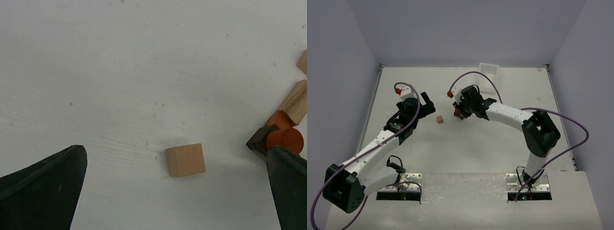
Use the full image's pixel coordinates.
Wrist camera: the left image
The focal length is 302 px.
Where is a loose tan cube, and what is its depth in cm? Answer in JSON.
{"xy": [185, 159], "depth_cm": 30.1}
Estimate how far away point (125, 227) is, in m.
0.30
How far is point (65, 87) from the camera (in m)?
0.30
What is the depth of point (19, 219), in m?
0.10
